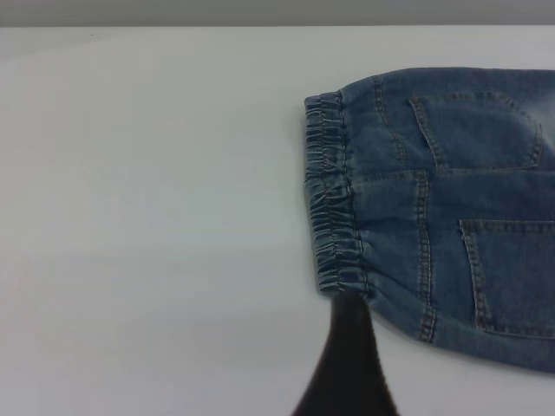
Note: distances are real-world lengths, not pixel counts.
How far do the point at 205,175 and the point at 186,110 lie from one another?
4.02 inches

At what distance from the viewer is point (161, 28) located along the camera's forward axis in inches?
27.72

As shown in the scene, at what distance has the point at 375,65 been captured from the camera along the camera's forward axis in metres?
0.673

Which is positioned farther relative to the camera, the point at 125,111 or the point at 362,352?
the point at 125,111

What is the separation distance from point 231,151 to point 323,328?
22.4cm

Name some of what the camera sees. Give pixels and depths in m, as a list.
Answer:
- waistband (329, 199): 0.512 m

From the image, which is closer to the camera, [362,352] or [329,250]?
[362,352]

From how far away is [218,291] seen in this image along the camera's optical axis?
47.8cm

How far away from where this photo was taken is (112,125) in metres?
0.597

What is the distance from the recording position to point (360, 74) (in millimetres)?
662

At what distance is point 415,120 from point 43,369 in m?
0.442

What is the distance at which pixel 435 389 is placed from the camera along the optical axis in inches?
17.24

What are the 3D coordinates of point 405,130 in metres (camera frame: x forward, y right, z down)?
(0.584, 0.134, -0.091)

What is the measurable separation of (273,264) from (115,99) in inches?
11.35

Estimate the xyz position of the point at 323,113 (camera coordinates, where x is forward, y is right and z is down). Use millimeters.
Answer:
(575, 43, -109)

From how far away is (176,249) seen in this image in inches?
19.80

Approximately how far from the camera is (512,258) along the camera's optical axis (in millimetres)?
493

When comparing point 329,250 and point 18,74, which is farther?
point 18,74
